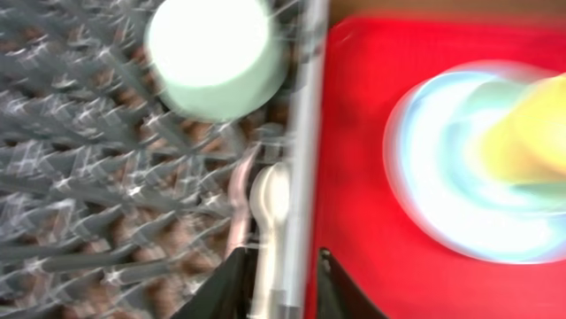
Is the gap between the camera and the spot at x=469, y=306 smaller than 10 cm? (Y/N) N
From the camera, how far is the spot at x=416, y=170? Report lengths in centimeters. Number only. 26.4
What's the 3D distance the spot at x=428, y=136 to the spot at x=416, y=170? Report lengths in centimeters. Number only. 3.8
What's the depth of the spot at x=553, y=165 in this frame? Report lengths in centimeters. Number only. 19.1
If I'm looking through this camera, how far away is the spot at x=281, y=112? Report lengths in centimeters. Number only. 28.9
